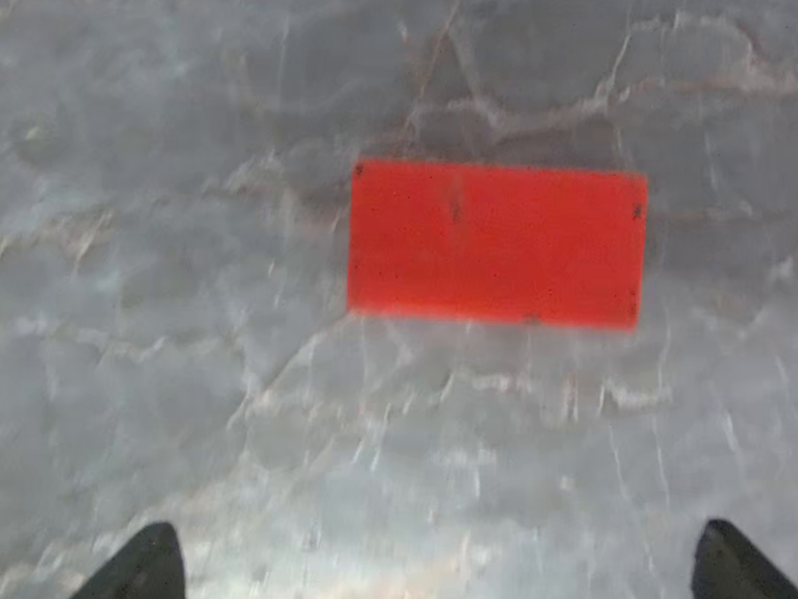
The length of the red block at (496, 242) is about 6.1 centimetres.
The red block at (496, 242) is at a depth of 13.3 centimetres.
